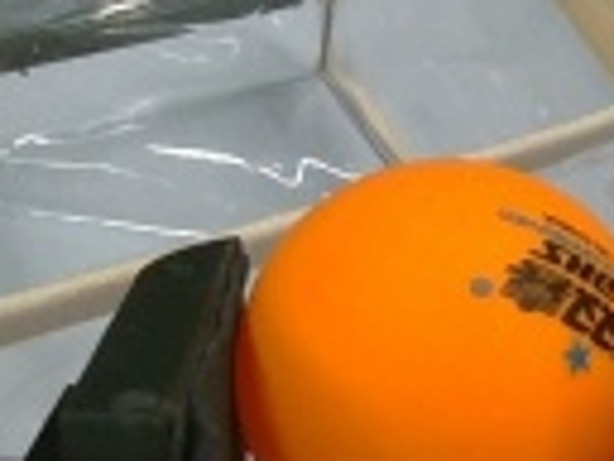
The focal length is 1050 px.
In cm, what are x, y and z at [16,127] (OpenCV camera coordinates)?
(-11.3, -4.0, 41.5)

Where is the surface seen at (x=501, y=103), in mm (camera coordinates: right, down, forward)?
(85, -55, 455)

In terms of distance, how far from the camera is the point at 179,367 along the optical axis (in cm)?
7.5

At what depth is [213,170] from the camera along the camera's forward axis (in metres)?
0.416

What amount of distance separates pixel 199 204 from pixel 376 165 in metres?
0.075

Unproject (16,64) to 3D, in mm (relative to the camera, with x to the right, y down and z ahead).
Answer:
(-110, -62, 404)

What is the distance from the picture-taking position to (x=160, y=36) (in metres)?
0.435

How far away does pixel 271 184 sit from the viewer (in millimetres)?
415

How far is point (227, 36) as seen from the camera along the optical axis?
45.5cm

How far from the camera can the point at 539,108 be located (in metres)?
0.456

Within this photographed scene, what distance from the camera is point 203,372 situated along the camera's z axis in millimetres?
76

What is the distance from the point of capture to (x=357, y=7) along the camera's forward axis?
477 mm

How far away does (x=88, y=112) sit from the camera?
16.65 inches

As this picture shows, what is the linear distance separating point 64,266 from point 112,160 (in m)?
0.049
